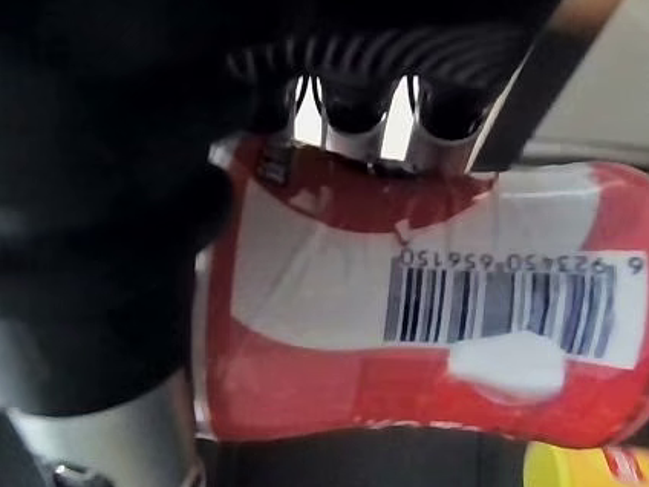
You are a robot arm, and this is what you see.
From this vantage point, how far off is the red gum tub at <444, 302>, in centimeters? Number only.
9.4
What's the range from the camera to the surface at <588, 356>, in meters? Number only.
0.094
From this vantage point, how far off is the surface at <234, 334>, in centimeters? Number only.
8.7
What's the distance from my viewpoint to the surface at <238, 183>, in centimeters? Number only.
8.9
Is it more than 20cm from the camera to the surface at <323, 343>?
no
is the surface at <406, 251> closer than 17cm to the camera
yes
